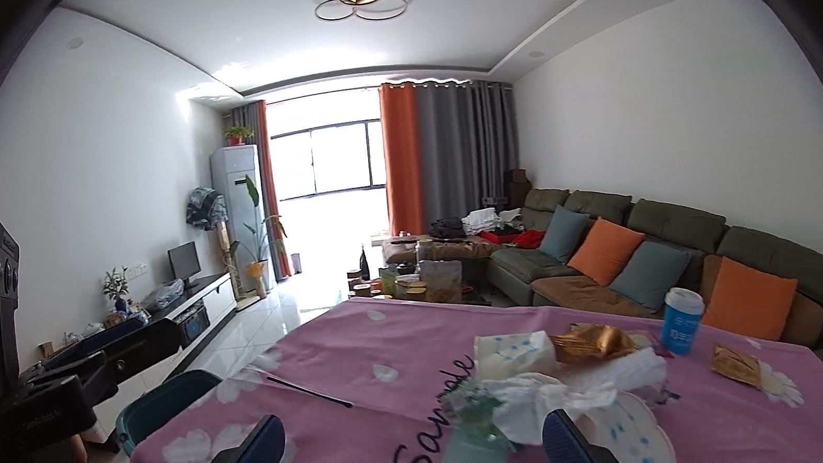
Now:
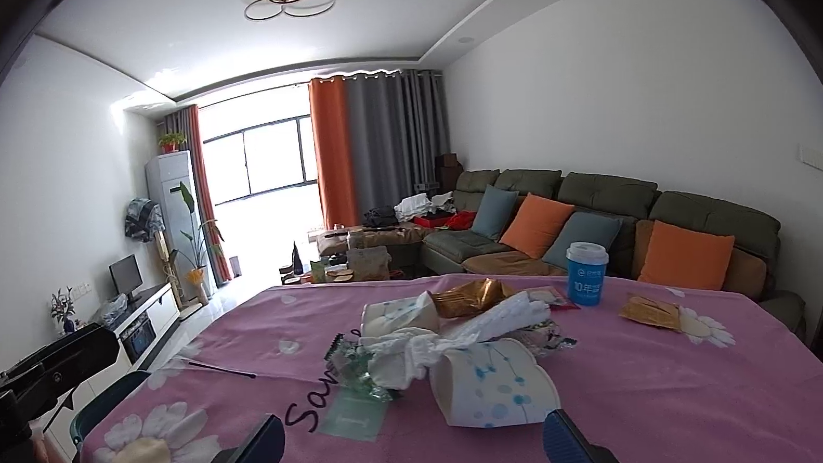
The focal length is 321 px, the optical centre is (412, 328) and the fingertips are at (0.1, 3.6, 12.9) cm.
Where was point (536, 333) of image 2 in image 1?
[651, 389]
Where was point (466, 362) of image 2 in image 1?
[603, 422]
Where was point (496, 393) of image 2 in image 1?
[628, 456]
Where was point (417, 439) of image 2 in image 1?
out of view
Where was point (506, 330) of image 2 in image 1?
[633, 387]
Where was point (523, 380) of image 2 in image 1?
[647, 441]
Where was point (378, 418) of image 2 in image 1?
out of view
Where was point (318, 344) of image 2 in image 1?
[421, 374]
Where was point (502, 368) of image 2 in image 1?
[628, 427]
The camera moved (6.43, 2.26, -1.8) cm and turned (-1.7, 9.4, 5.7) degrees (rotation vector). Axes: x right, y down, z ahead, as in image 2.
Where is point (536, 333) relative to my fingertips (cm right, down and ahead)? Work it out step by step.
Same point in image 1: (651, 389)
Lens distortion: too large to triangulate
Depth ≈ 26.7 cm
Right of the camera ≈ 10.9 cm
Down from the camera ≈ 0.4 cm
Offset = (right, down, depth) − fingertips = (10.9, 0.4, 26.7) − (0.1, 3.6, 12.9) = (10.8, -3.2, 13.8) cm
Between the fingers? no
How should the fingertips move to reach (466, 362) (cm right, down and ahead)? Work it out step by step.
Same point in image 1: (603, 422)
Lens distortion: too large to triangulate
Depth ≈ 21.2 cm
Right of the camera = (x − centre x) × depth ÷ focal length = (466 − 412) × 21.2 ÷ 321 = 3.6 cm
Down from the camera = (y − centre y) × depth ÷ focal length = (362 − 328) × 21.2 ÷ 321 = 2.2 cm
Offset = (right, down, depth) − fingertips = (3.6, 2.2, 21.2) − (0.1, 3.6, 12.9) = (3.5, -1.4, 8.3) cm
Between the fingers? no
